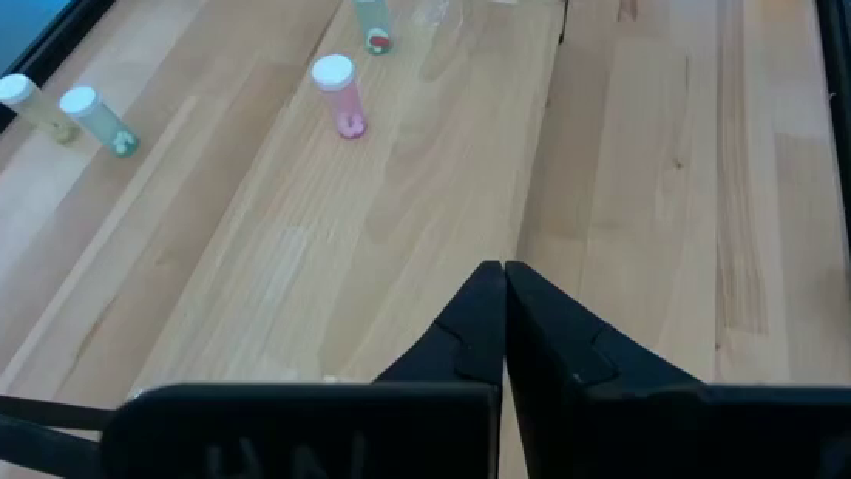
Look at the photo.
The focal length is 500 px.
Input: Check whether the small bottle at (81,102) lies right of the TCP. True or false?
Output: False.
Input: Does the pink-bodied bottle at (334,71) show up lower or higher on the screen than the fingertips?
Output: Higher.
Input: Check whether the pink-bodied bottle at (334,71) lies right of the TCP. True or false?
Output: False.
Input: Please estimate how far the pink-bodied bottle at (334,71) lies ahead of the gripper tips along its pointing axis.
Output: 23.9 cm.
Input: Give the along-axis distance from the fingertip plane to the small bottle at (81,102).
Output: 28.8 cm.
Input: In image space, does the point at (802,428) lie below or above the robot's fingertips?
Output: Below.
